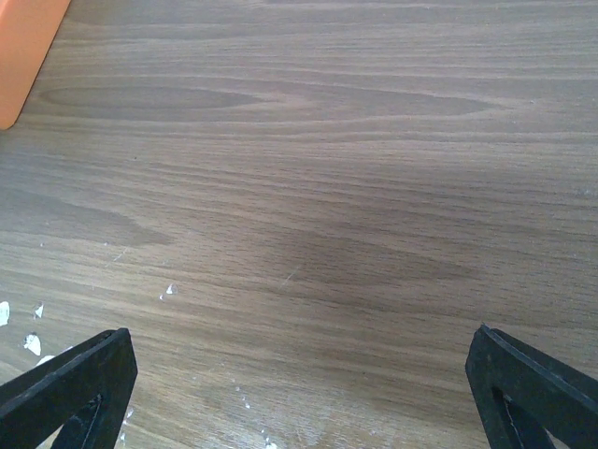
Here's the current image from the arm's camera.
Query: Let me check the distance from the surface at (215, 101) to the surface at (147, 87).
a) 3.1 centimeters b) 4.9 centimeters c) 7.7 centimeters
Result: b)
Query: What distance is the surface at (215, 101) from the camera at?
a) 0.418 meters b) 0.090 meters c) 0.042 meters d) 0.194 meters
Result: d)
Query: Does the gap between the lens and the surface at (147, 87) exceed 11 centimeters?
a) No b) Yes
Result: b)
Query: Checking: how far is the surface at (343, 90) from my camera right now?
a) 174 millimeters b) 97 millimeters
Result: a)
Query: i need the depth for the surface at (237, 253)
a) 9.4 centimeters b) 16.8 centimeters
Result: b)
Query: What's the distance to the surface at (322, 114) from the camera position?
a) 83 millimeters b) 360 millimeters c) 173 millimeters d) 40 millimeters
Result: c)
